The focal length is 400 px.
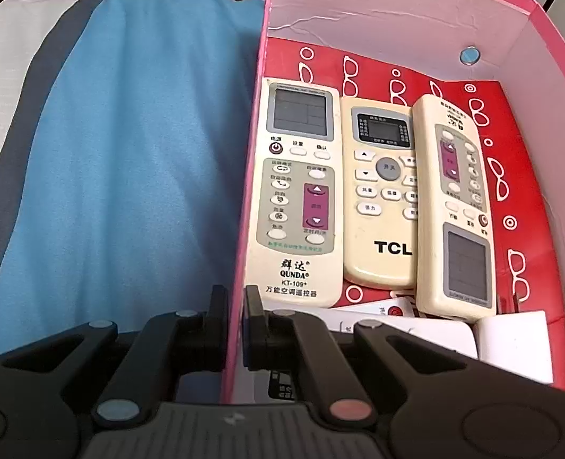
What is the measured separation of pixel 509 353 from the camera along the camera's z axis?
171mm

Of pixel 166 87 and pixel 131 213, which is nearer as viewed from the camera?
pixel 131 213

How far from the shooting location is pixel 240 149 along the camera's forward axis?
0.241 metres

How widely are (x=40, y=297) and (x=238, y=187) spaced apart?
12.8cm

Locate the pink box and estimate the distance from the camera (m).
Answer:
(545, 34), 0.216 m

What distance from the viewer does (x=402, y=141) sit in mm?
237

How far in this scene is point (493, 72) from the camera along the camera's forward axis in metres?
0.281

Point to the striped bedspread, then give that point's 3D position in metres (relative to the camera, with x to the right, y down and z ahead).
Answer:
(121, 150), at (-0.097, -0.048, 0.226)

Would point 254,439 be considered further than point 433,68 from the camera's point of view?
No

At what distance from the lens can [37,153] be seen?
212 mm

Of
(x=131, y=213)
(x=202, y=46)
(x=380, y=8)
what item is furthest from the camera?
(x=202, y=46)

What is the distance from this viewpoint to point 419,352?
85 millimetres

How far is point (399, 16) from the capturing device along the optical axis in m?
0.245

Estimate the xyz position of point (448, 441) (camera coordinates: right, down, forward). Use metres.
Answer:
(0.028, 0.034, 0.054)

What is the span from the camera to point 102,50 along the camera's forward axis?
10.24 inches

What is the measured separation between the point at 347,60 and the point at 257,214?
0.483ft

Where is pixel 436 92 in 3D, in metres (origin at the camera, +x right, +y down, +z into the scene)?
(0.120, -0.102, 0.276)

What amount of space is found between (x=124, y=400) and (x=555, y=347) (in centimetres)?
24.0

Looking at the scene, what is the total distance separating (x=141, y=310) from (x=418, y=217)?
15.4 cm
